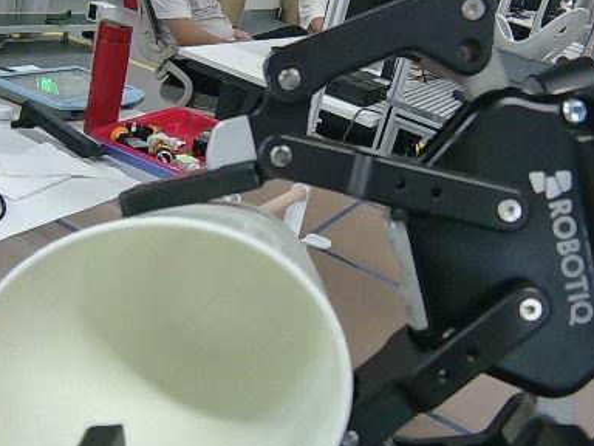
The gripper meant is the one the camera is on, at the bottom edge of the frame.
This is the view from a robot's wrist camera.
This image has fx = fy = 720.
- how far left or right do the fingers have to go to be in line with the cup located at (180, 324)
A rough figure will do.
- 4 centimeters left
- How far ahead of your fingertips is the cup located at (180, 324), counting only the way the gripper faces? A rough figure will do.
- 6 centimeters
